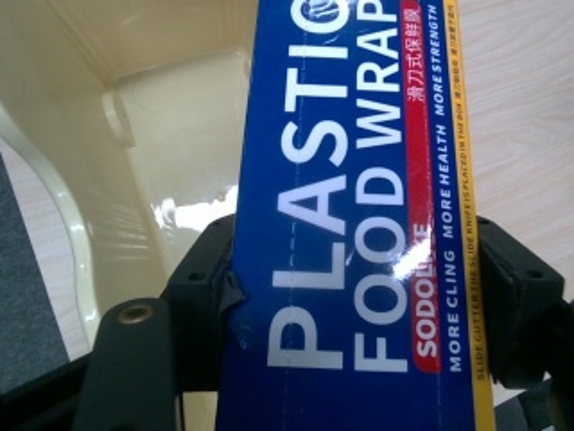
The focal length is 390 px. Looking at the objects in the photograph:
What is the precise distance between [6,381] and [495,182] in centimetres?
116.1

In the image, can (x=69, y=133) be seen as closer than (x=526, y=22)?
Yes

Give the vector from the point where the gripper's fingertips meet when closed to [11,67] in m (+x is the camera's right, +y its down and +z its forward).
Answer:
(-0.156, -0.083, 0.092)

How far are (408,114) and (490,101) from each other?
1.307ft

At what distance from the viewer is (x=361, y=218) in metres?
0.085

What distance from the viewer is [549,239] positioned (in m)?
0.408

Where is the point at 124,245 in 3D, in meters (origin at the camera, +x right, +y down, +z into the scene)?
(-0.115, 0.021, 0.285)

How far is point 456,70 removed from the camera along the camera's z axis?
0.096 metres

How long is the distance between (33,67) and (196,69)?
0.181 meters

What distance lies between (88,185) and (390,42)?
0.221 metres

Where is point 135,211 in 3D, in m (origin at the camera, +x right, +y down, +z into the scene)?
(-0.129, -0.004, 0.342)

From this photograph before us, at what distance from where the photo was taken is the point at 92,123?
307 millimetres

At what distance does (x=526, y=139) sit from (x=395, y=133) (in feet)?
1.362

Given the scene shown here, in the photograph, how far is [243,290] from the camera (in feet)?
0.271

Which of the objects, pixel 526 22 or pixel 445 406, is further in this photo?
pixel 526 22

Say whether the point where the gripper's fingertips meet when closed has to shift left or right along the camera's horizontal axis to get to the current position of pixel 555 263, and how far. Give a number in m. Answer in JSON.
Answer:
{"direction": "right", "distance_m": 0.276}

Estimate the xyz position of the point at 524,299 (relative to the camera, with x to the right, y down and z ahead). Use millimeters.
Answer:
(44, 16, 69)

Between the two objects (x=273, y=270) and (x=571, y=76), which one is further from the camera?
(x=571, y=76)

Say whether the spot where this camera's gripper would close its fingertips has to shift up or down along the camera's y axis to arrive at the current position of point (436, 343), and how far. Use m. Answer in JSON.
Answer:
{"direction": "down", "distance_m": 0.018}

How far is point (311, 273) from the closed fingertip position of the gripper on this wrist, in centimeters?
3.2

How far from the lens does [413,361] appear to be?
76 mm

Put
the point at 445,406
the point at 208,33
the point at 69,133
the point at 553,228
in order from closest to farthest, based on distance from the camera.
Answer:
the point at 445,406 < the point at 69,133 < the point at 208,33 < the point at 553,228

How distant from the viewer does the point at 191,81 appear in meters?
0.389

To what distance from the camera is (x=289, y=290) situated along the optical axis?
82 millimetres

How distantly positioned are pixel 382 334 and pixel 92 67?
355mm

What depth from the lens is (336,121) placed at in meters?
0.093

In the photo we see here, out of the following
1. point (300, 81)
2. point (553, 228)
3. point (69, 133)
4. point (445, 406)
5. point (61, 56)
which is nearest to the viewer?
point (445, 406)
